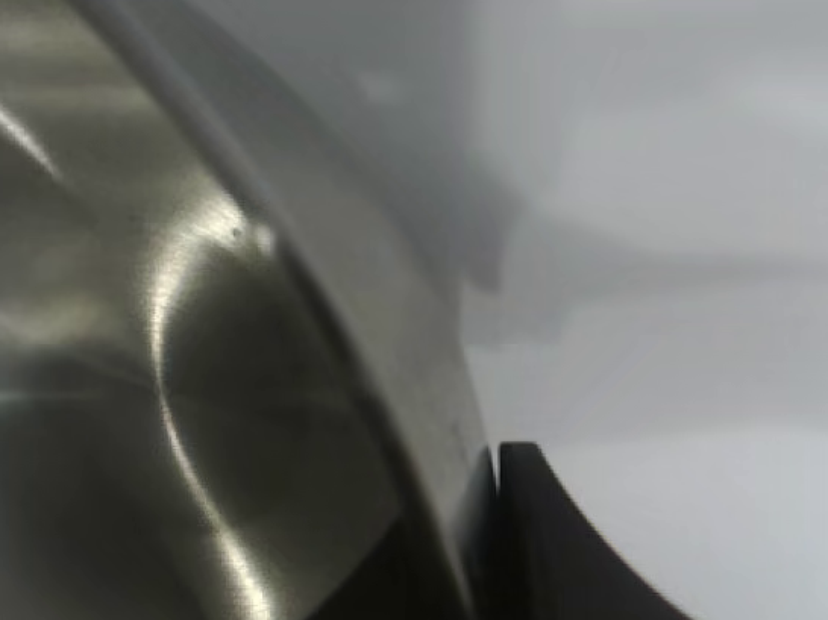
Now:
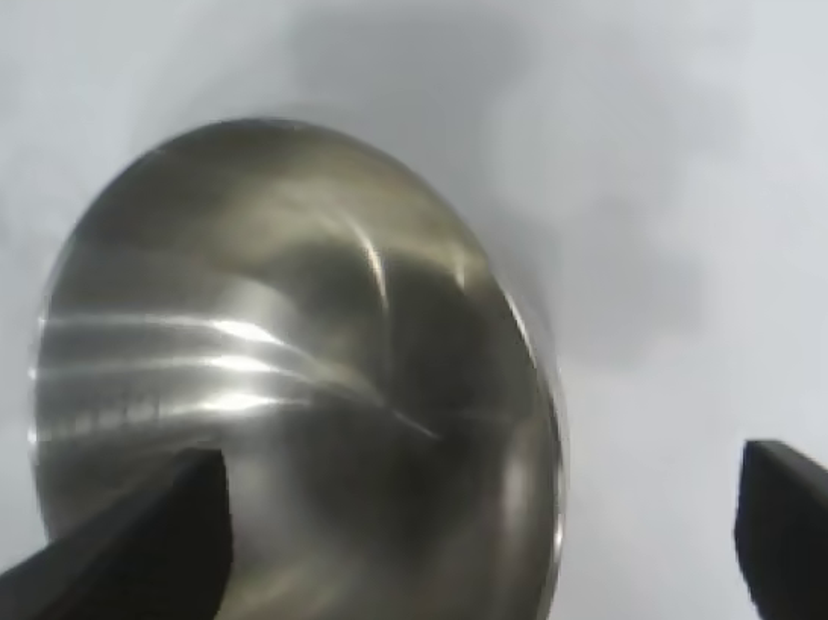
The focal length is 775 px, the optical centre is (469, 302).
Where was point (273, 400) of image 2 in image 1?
out of view
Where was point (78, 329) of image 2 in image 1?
out of view
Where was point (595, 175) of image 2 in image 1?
out of view
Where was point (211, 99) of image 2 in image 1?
out of view
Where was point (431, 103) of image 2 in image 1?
out of view
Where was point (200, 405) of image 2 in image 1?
out of view
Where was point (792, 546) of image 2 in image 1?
on the gripper
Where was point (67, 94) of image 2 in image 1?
out of view
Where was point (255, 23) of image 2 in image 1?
out of view
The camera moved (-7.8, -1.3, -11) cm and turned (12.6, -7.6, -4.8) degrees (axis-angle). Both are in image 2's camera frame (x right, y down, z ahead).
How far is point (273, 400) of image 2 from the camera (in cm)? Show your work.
In image 1: out of view, so can't triangulate
Depth ≈ 31.6 cm
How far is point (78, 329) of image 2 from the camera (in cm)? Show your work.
In image 1: out of view, so can't triangulate
Depth ≈ 27.4 cm
